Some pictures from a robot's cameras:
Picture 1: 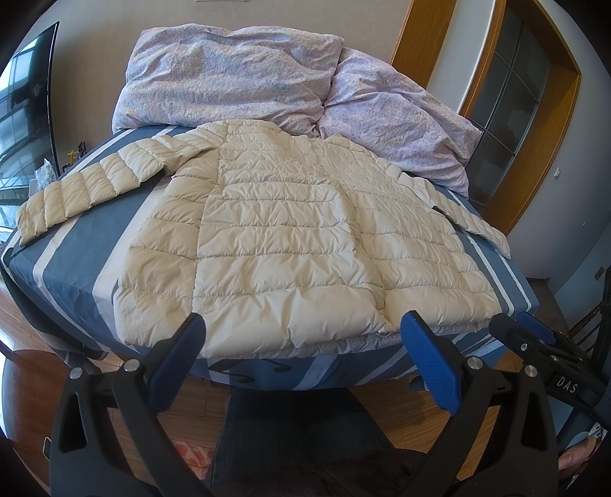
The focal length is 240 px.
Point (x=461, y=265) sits 34 centimeters from the camera.
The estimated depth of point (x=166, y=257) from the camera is 21 centimeters.
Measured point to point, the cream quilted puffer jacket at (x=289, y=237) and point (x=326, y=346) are 12 centimeters apart.
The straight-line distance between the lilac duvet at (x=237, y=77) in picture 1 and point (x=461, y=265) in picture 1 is 68 centimeters.
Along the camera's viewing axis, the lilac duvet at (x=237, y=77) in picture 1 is 49 centimeters out.
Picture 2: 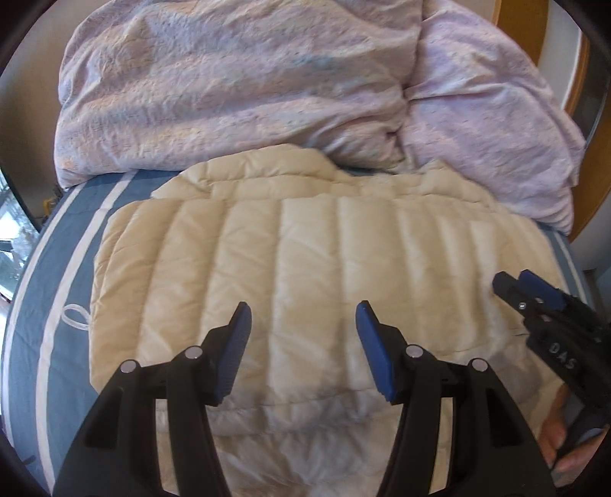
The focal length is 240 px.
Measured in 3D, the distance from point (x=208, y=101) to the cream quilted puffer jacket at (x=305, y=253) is 23 centimeters.
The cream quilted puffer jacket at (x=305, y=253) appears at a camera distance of 17 centimeters.
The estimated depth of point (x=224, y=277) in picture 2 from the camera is 16 centimeters.
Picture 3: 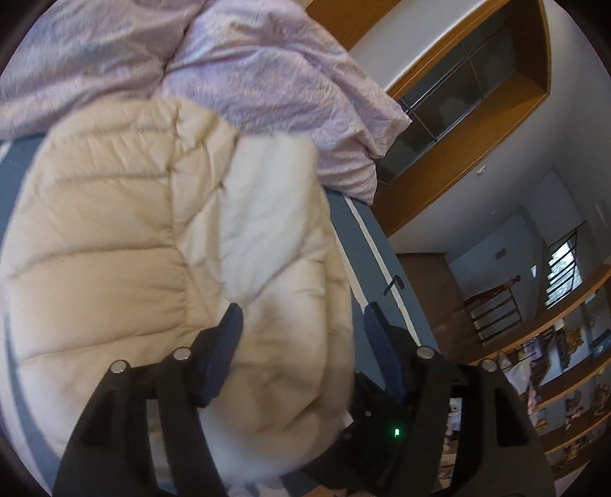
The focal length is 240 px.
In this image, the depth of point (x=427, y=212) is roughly 150 centimeters.
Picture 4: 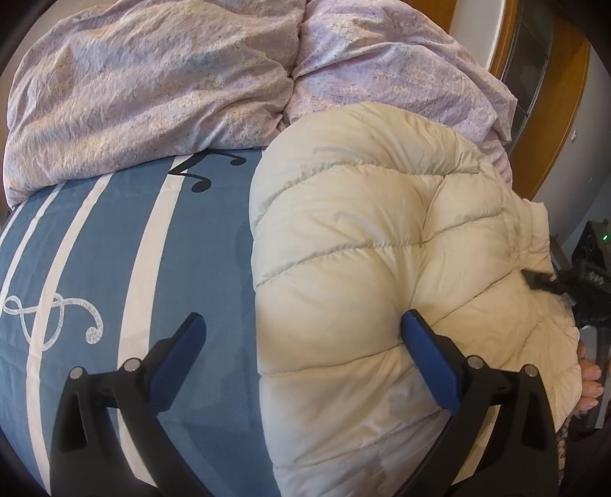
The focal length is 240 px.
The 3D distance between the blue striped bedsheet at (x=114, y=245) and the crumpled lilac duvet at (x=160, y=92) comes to 22 centimeters.
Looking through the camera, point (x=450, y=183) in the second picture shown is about 27 centimeters away.
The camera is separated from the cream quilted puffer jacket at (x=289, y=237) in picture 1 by 26 centimeters.
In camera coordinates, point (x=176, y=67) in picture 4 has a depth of 21 centimeters.
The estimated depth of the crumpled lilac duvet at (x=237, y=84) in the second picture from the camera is 23 centimeters.
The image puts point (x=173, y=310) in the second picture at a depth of 14 centimeters.
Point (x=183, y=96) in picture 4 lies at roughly 24 centimeters from the camera.
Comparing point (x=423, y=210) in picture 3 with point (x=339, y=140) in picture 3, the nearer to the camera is point (x=339, y=140) in picture 3.
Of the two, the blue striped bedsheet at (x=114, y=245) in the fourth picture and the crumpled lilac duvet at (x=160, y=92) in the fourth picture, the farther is the crumpled lilac duvet.
